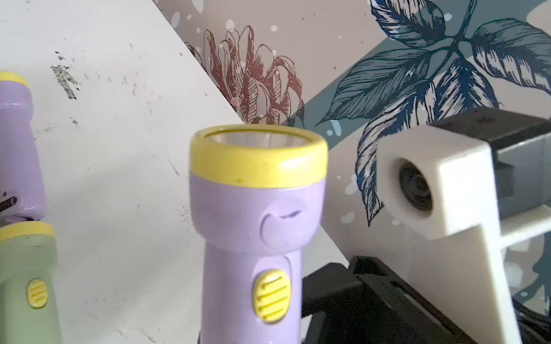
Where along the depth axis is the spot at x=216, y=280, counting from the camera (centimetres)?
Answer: Maybe 12.2 centimetres.
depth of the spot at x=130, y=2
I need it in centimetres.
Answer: Roughly 55.3 centimetres from the viewpoint.
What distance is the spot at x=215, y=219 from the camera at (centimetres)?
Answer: That's 11.2 centimetres.
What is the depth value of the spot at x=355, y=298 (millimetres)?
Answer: 189 millimetres.
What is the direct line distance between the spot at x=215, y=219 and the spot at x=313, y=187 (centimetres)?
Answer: 3.1 centimetres
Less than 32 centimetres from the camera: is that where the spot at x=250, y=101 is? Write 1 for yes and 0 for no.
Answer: 0
